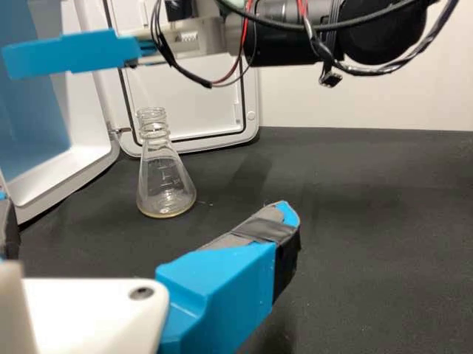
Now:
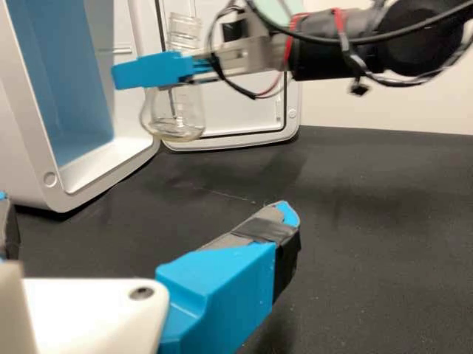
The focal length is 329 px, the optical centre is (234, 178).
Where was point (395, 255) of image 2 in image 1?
[345, 247]
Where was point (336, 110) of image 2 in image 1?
[295, 111]
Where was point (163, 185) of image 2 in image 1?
[122, 192]
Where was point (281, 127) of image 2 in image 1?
[241, 129]
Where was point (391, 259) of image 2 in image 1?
[342, 251]
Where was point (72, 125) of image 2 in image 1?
[25, 135]
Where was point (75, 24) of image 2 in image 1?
[23, 32]
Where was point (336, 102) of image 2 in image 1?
[295, 102]
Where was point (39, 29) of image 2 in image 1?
out of view
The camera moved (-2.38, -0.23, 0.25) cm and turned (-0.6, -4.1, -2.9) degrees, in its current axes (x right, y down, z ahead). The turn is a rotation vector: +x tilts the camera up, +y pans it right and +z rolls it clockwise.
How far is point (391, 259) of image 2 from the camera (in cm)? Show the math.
Match in image 1: (342, 251)
Lens distortion: small
Without the rotation = (342, 251) rotated by (0.6, 4.1, 2.9) degrees = (365, 255)
Disparity in x = 365 − 391 = -26 px
Pixels from centre = 365 − 234 = 131 px
Depth = (focal length × move right − pixels from centre × move ahead) / disparity = (329 × (-2.38) − 131 × 0.25) / (-26) = (-783.02 − 32.75) / (-26) = -815.77 / (-26) = 31.4 cm
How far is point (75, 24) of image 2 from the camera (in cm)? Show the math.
Match in image 1: (23, 32)
Lens distortion: small
Without the rotation = (23, 32) rotated by (0.6, 4.1, 2.9) degrees = (61, 24)
Disparity in x = 61 − 75 = -14 px
Pixels from centre = 61 − 234 = -173 px
Depth = (focal length × move right − pixels from centre × move ahead) / disparity = (329 × (-2.38) − (-173) × 0.25) / (-14) = (-783.02 − (-43.25)) / (-14) = -739.77 / (-14) = 52.8 cm
